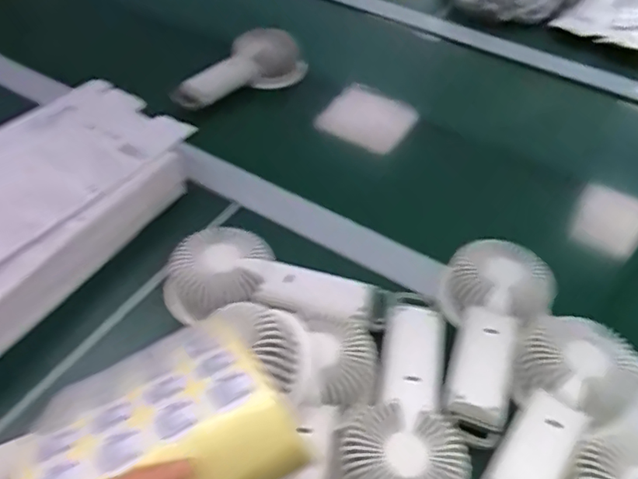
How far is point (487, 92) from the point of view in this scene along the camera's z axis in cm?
134.1

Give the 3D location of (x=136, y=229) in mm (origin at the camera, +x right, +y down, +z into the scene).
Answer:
(-166, -9, 498)

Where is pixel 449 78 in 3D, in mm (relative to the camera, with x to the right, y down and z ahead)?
(301, -370, 1260)

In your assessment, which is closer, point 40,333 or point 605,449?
point 605,449

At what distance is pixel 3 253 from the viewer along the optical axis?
1.401ft

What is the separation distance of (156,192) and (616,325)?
2.538 feet

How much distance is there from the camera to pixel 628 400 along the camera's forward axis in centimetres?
39.6

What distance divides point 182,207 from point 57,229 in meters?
0.120

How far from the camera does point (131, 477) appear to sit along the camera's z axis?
22.1cm

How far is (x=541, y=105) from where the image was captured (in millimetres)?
1391

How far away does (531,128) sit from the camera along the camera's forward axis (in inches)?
57.43

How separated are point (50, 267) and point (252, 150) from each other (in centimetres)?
64.5

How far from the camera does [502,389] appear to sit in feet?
1.304

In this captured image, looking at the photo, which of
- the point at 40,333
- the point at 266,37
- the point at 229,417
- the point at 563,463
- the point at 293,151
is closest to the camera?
the point at 229,417

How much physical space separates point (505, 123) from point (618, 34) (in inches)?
26.70

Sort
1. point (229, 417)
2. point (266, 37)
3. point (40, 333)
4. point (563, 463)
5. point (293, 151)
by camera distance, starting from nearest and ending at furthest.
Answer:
1. point (229, 417)
2. point (563, 463)
3. point (40, 333)
4. point (266, 37)
5. point (293, 151)

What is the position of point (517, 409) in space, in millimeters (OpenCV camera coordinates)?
(143, 122, 394)

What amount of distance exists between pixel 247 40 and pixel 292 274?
13.79 inches

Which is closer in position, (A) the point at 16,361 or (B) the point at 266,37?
(A) the point at 16,361

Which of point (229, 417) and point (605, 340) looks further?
point (605, 340)

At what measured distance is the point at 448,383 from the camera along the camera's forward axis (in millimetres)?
404

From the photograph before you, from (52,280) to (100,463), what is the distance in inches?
9.25

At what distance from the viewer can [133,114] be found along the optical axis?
1.815 feet
